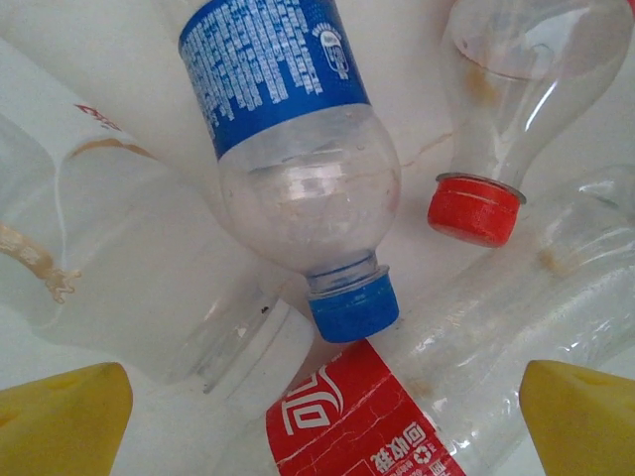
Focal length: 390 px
Scanning this photo from bottom to top, which of the blue-capped bottle at <298, 170> or the red-labelled bottle at <466, 368> do you reach last? Answer: the blue-capped bottle
Suppose wrapping paper unrolled sideways across the frame reached the red-labelled bottle at <466, 368> first and the blue-capped bottle at <298, 170> second. Which edge, left or right, did it start at? Answer: right
Seen by the camera, which item is not farther right, the blue-capped bottle at <298, 170> or the red-capped bottle at <501, 119>? Answer: the blue-capped bottle
Facing the same way as the lens, would the red-labelled bottle at <466, 368> be off to your right or left? Answer: right
For 'the gripper does not have the red-capped bottle at <501, 119> on its ___ side' to be accurate in the camera view, which word goes in the blank, right or left? Answer: left
